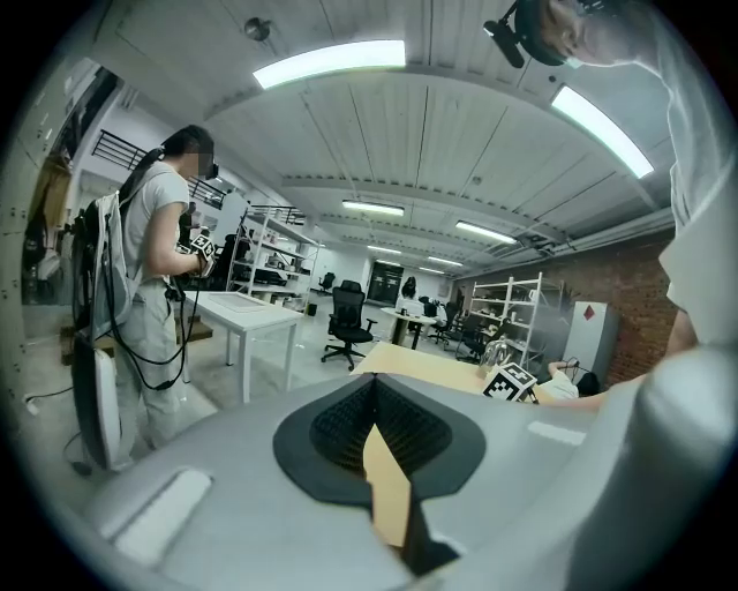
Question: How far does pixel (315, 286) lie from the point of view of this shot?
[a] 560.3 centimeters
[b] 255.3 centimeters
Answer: a

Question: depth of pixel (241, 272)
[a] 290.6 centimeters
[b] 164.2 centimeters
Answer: a

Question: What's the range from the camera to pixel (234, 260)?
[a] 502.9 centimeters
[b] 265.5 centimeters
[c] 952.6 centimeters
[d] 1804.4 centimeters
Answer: b

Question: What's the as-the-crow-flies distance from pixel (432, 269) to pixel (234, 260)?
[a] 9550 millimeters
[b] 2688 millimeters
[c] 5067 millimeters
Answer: c

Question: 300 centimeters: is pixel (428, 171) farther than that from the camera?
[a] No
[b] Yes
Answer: a

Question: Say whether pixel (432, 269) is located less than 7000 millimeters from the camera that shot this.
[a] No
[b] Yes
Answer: b

